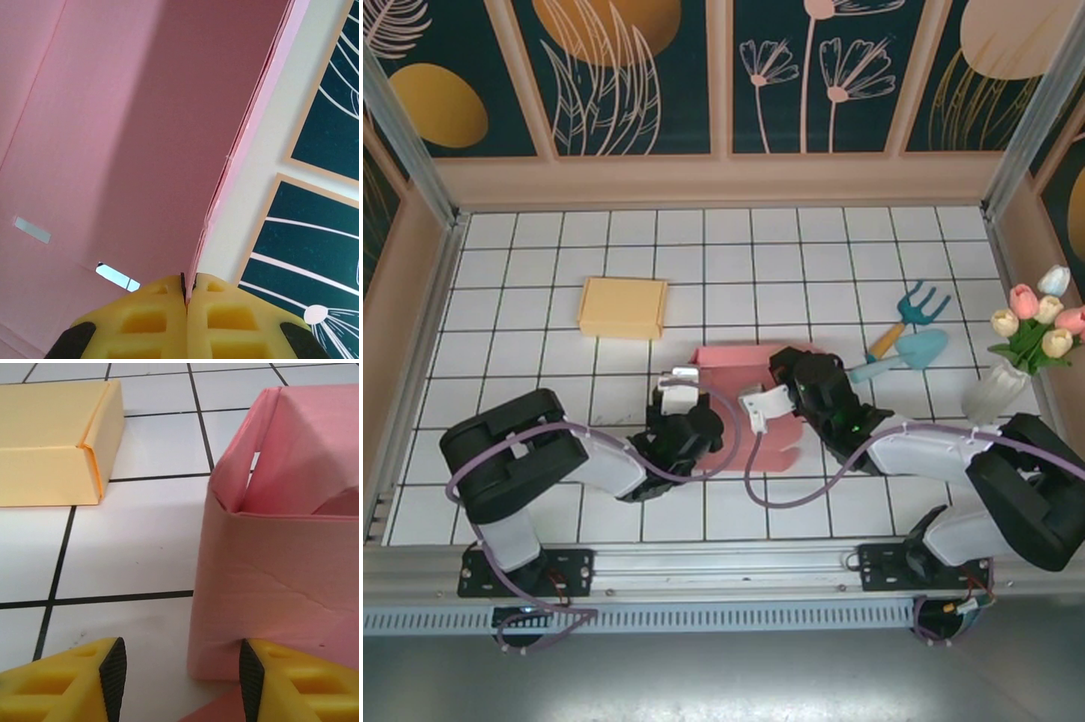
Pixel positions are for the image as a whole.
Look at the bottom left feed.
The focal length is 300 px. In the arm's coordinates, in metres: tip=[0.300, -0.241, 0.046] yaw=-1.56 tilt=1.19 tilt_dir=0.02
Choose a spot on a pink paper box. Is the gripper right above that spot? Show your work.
Pink paper box: pixel (299, 580)
Where the gripper would land: (182, 689)
Gap right in the picture ≈ 0.029 m
Gap up in the picture ≈ 0.006 m
Picture right, in the arm's axes = (cos(yaw), sin(yaw)) = (cos(-1.56), sin(-1.56)) = (0.011, -1.000)
Picture up, in the arm's axes = (-sin(yaw), cos(yaw)) = (1.000, 0.011)
Move = gap right · picture right + gap up · picture up = 0.029 · (0.011, -1.000) + 0.006 · (1.000, 0.011) = (0.006, -0.029) m
Goal = tip + move = (0.300, -0.241) + (0.006, -0.029) = (0.306, -0.270) m
Length of the move = √(0.006² + (-0.029)²) = 0.030 m
Lined up (within 0.02 m)? 0.030 ≥ 0.02, so no
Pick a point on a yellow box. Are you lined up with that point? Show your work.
Yellow box: pixel (22, 445)
Where the gripper would land: (182, 689)
Gap right in the picture ≈ -0.096 m
Gap up in the picture ≈ 0.125 m
Picture right, in the arm's axes = (cos(yaw), sin(yaw)) = (cos(-1.56), sin(-1.56)) = (0.011, -1.000)
Picture up, in the arm's axes = (-sin(yaw), cos(yaw)) = (1.000, 0.011)
Move = gap right · picture right + gap up · picture up = -0.096 · (0.011, -1.000) + 0.125 · (1.000, 0.011) = (0.124, 0.097) m
Goal = tip + move = (0.300, -0.241) + (0.124, 0.097) = (0.424, -0.144) m
Length of the move = √(0.124² + 0.097²) = 0.157 m
Lined up (within 0.02 m)? 0.157 ≥ 0.02, so no
